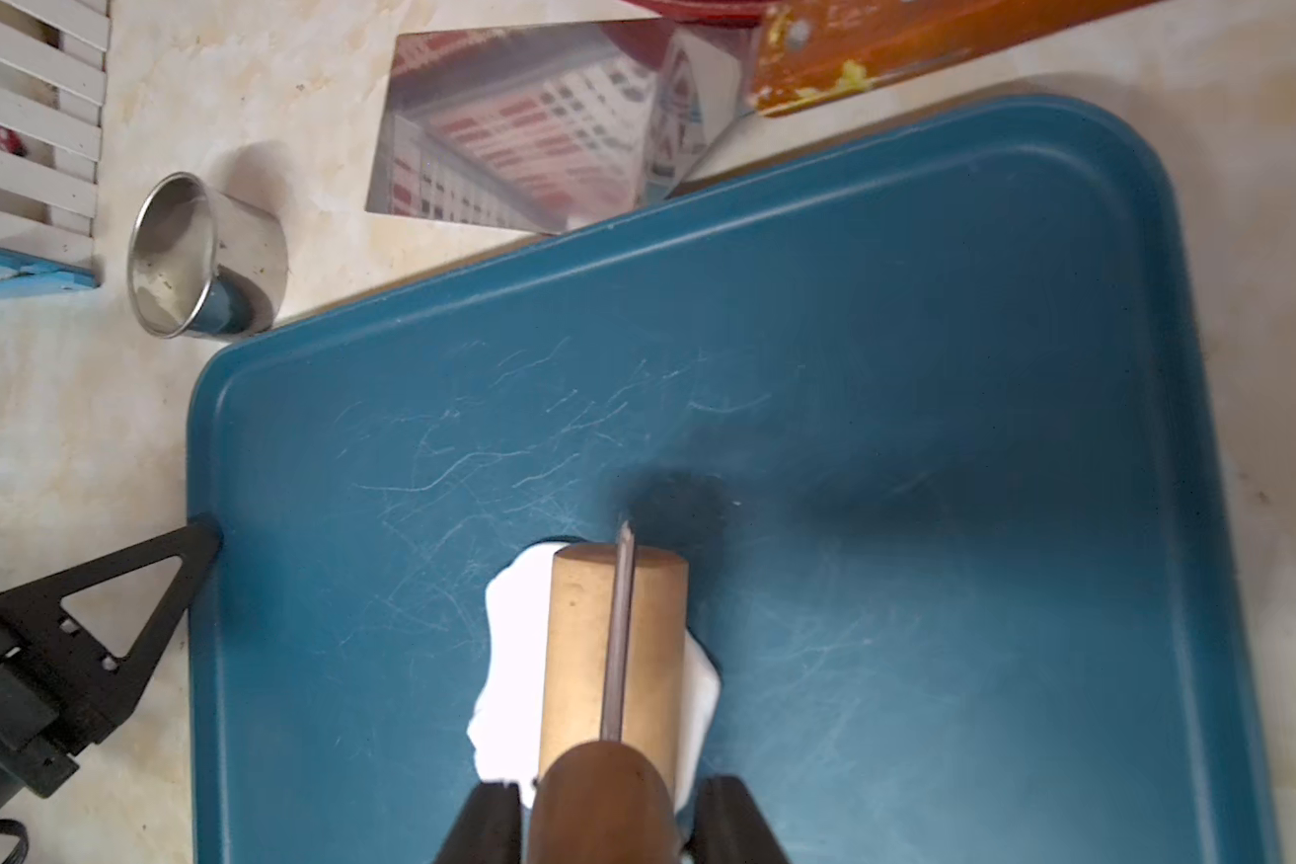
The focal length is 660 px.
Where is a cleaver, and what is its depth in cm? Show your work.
Position in the image: (520, 128)
Opposite edges: (554, 24), (563, 232)
Apparent size = √((563 − 554)² + (232 − 24)²) = 208 px
Real size ≈ 6.6 cm
Distance from the camera = focal length × real size ÷ apparent size = 660 × 6.6 ÷ 208 = 20.9 cm
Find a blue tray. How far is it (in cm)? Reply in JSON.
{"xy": [930, 488], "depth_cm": 16.4}
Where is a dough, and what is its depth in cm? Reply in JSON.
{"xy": [514, 651], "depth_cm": 20.8}
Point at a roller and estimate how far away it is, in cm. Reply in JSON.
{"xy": [576, 651], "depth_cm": 16.0}
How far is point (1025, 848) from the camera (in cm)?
15.3
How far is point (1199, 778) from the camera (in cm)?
13.9
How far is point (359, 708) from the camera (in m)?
0.251
